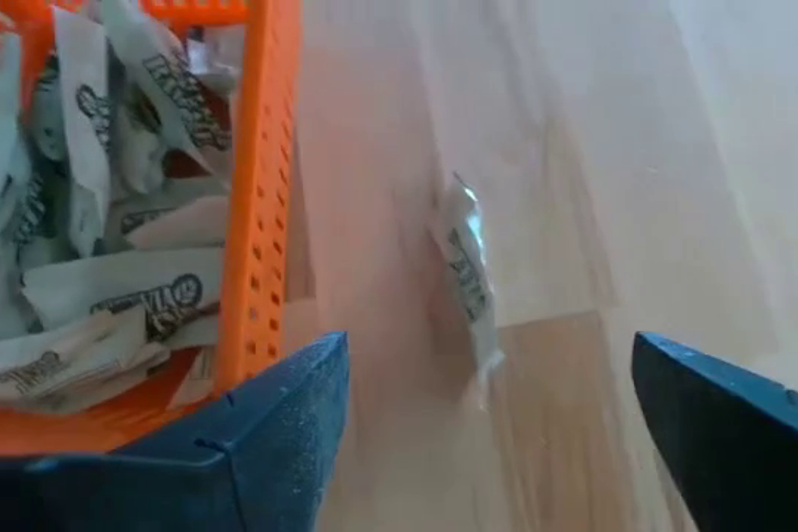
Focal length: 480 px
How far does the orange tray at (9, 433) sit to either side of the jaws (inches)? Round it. left 5 inches
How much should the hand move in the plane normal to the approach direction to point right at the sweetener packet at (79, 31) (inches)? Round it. left 4 inches, then up 3 inches
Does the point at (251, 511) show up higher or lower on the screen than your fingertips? lower
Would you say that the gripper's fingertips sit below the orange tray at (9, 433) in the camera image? no
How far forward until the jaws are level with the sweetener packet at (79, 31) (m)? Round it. 0.05 meters
